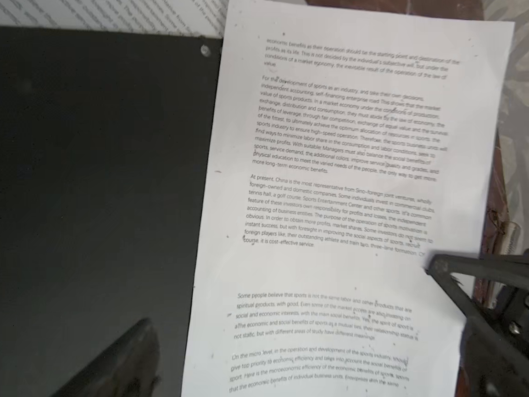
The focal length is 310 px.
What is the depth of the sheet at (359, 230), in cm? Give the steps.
Real size ≈ 20.3 cm
Edges: (203, 212), (478, 245)
Size in pixels = sqrt((478 - 203)^2 + (245 - 212)^2) = 277 px
Distance from the camera = focal length * real size / size in pixels = 310 * 20.3 / 277 = 22.7 cm
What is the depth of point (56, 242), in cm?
16.5
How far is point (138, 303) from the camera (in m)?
0.186
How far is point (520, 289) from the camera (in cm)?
21.1
